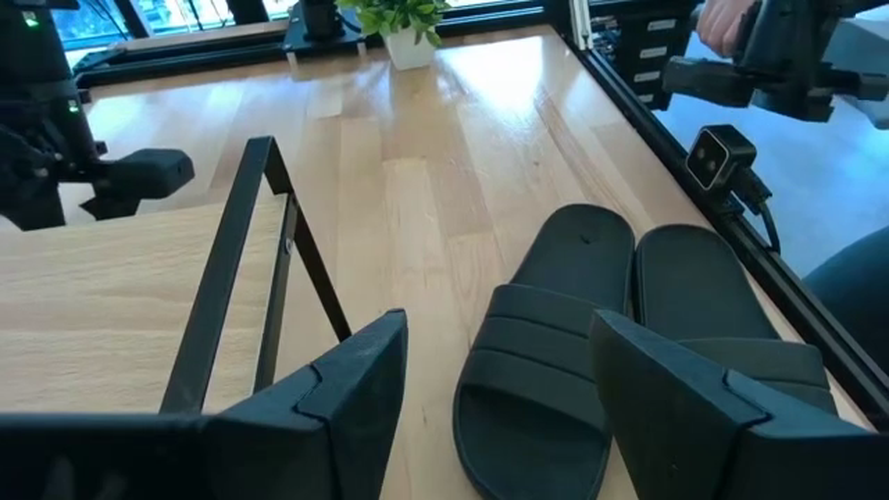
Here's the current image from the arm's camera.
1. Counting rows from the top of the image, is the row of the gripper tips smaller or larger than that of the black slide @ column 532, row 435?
smaller
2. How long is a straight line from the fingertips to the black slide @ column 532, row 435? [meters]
0.177 meters
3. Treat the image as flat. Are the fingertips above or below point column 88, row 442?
above
